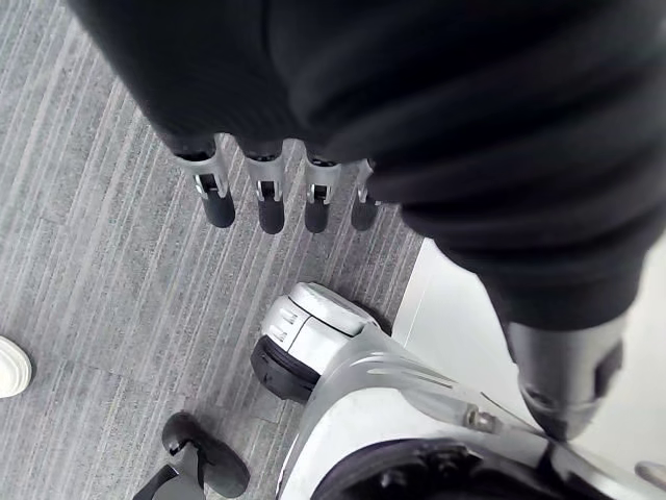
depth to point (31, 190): 52.0 centimetres
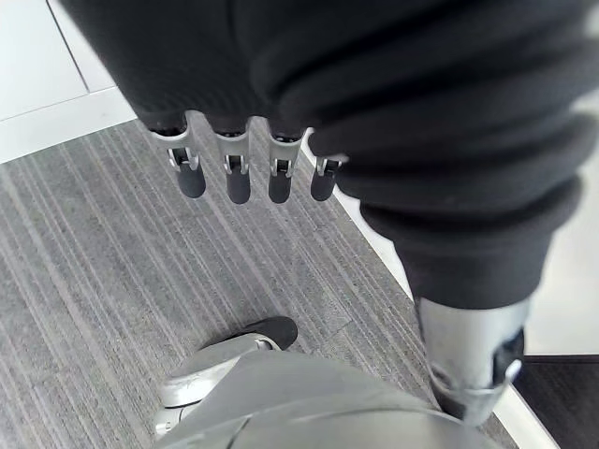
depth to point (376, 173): 6.6 centimetres
